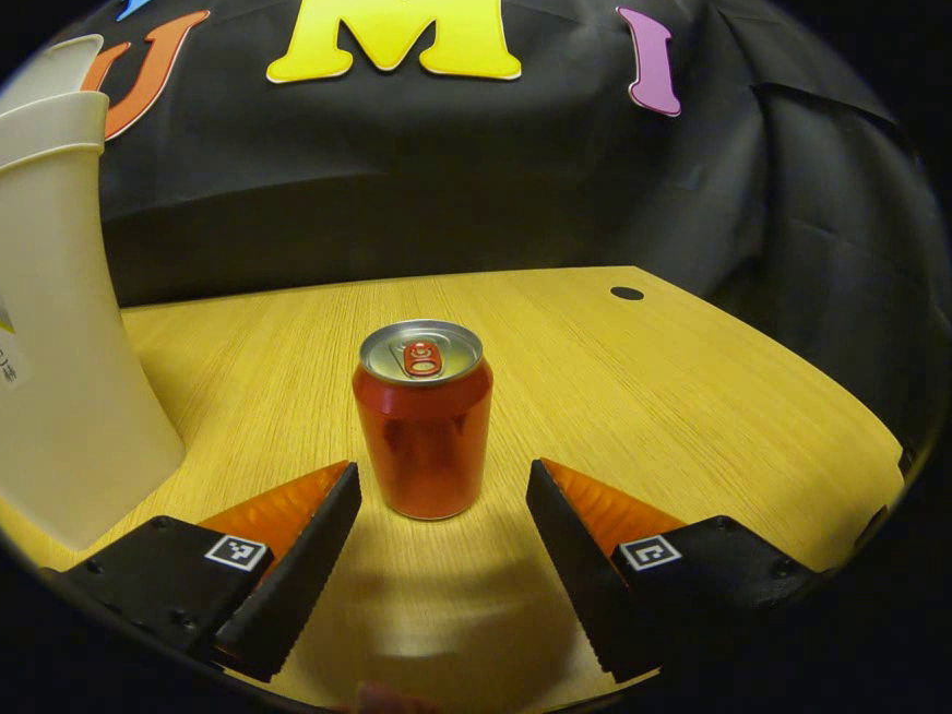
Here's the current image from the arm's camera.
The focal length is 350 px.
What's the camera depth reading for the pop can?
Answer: Roughly 12.5cm.
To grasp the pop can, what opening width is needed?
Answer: 5.2cm, roughly.
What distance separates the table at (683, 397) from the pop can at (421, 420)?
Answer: I get 24.3cm.
